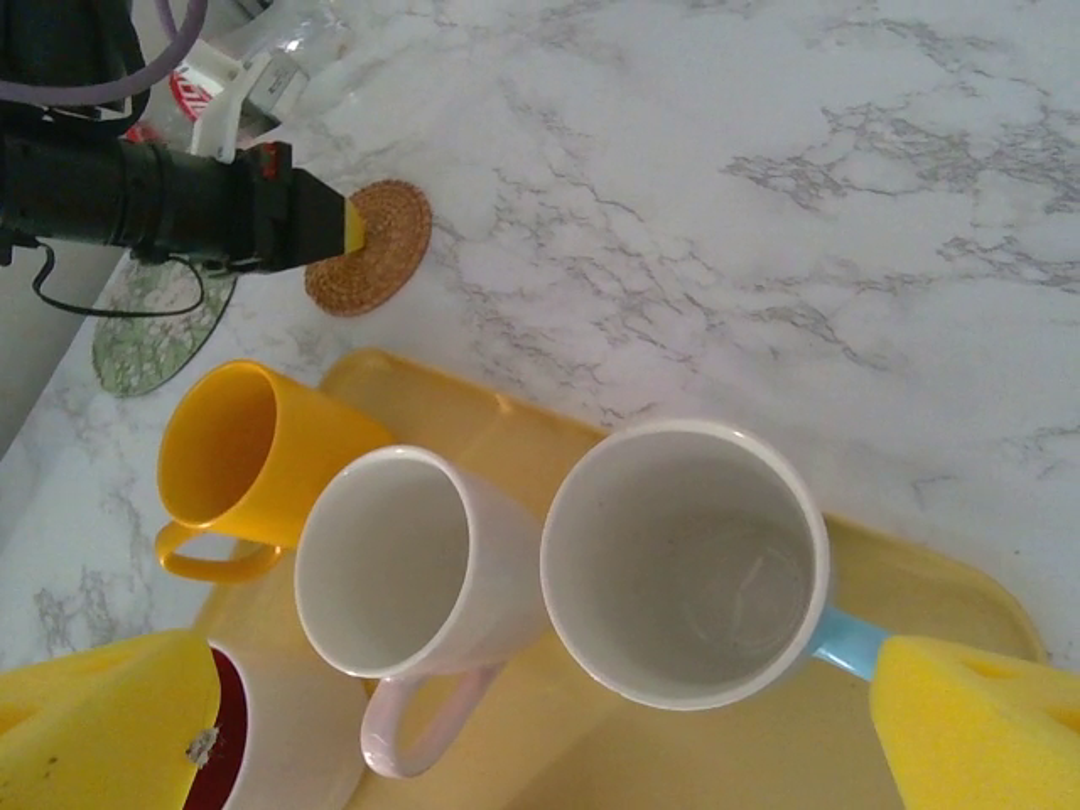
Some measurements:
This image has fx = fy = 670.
[request] Do you know how wide the light blue cup near (687,572) is?
[reply] Something like 81 mm.
[request] Length of the straight line joining the yellow cup near (253,446) and the pink handle near (388,704)?
[reply] roughly 176 mm
[request] The yellow cup near (253,446) or the light blue cup near (687,572): which one is nearer the camera?
[reply] It's the light blue cup.
[request] Checking: how far is the woven brown coaster near (355,282) from my camera right now?
[reply] 453 mm, roughly.
[request] how far apart the light blue cup near (687,572) and the woven brown coaster near (355,282)
[reply] I get 300 mm.
